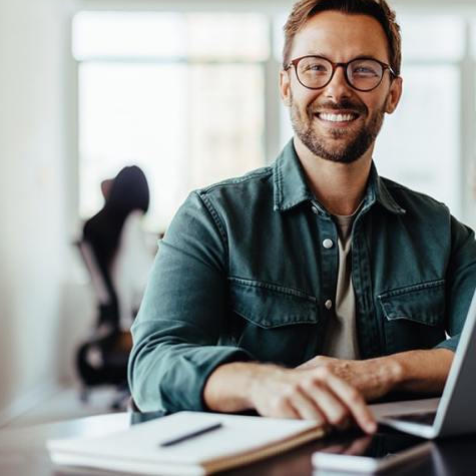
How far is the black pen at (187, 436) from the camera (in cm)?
94.6
